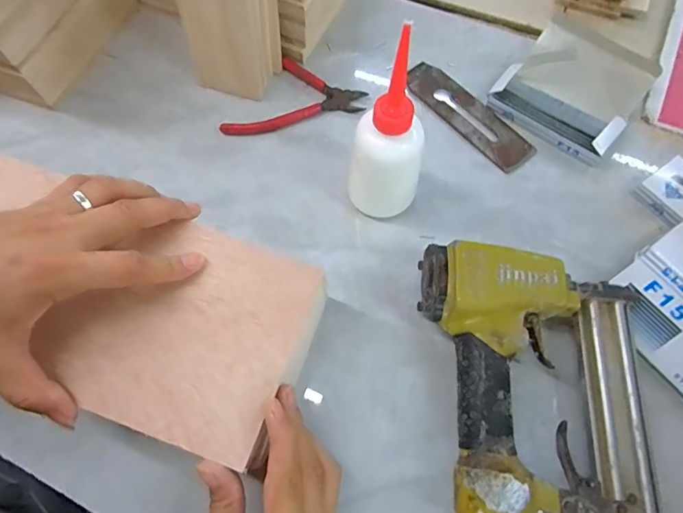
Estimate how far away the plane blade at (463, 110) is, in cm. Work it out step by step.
Edges: (411, 68), (524, 163)
Real size ≈ 15.3 cm
Size in pixels = √((524 - 411)² + (163 - 68)²) = 148 px
Focal length ≈ 430 px
Depth = focal length × real size / size in pixels = 430 × 15.3 / 148 = 44.5 cm
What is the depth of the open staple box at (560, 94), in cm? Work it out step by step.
Edges: (511, 65), (624, 130)
Real size ≈ 13.4 cm
Size in pixels = √((624 - 511)² + (130 - 65)²) = 130 px
Depth = focal length × real size / size in pixels = 430 × 13.4 / 130 = 44.3 cm
